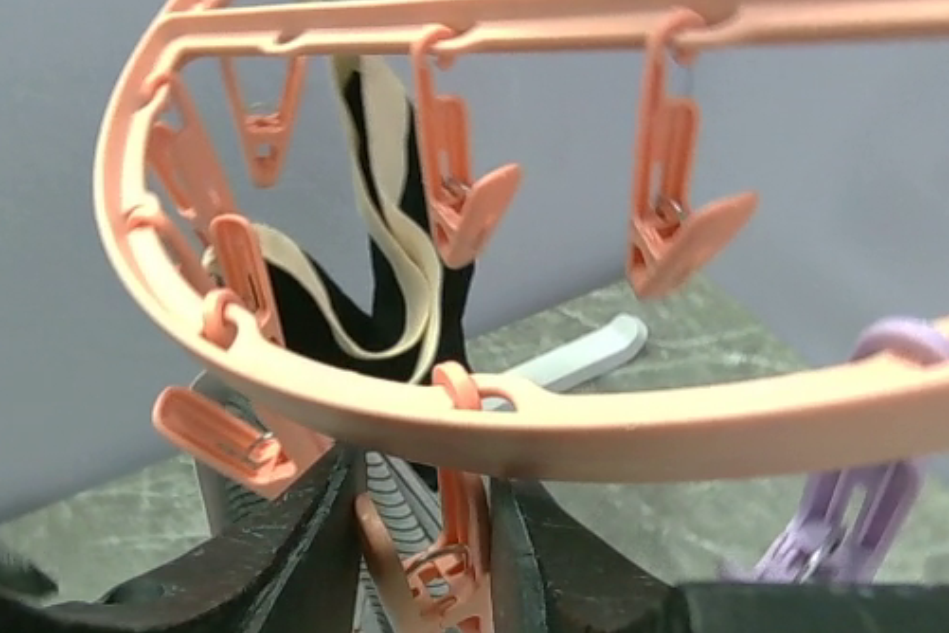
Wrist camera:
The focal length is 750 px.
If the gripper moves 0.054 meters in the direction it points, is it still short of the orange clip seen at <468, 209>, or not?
Yep.

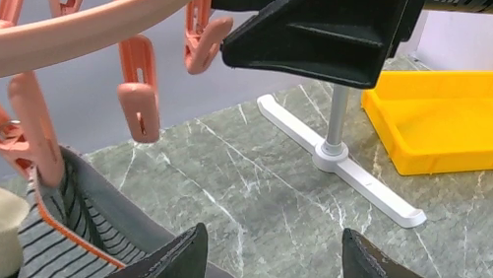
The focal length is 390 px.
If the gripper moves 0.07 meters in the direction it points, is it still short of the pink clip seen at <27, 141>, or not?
Nope.

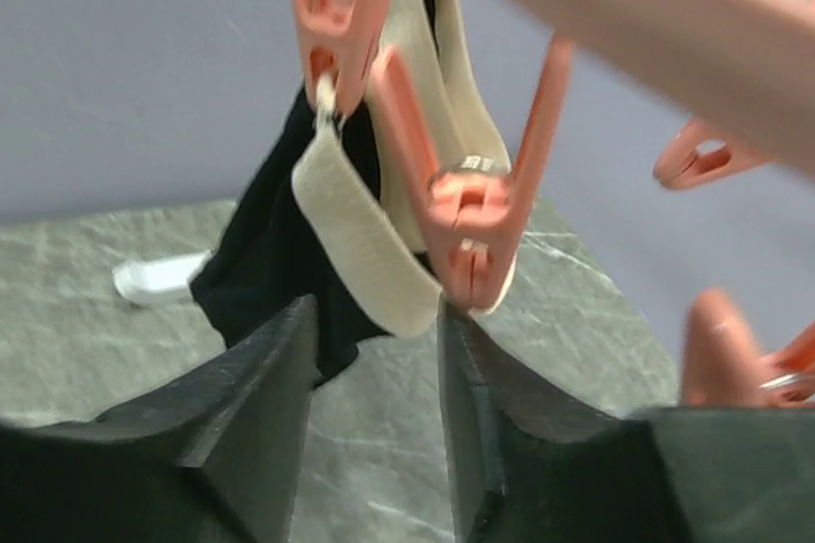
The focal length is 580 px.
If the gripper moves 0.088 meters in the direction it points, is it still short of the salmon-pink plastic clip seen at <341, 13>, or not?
Nope.

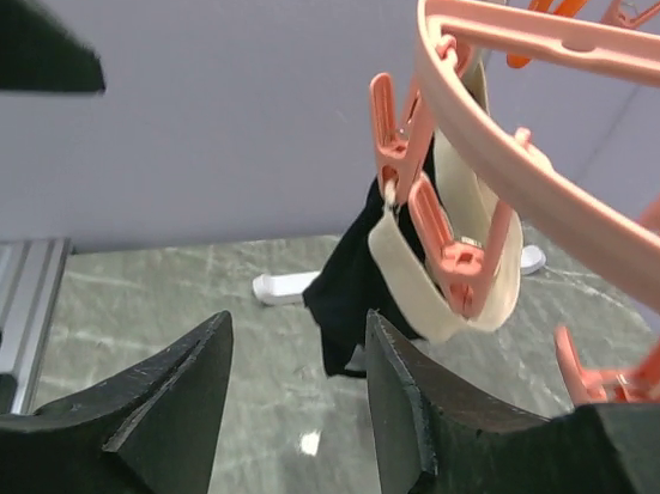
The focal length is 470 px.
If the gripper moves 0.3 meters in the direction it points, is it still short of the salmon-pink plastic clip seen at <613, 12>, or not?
Nope.

